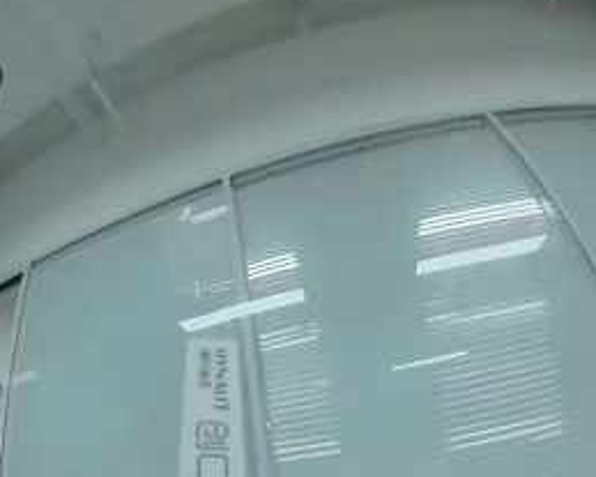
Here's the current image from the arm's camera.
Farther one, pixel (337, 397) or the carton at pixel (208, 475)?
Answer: pixel (337, 397)
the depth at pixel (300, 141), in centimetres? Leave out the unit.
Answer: 155.9
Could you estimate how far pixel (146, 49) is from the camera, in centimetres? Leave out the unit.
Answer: 205.0
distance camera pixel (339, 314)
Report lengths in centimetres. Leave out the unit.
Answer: 101.2
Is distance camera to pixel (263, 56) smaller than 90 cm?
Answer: No.
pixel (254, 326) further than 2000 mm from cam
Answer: No.
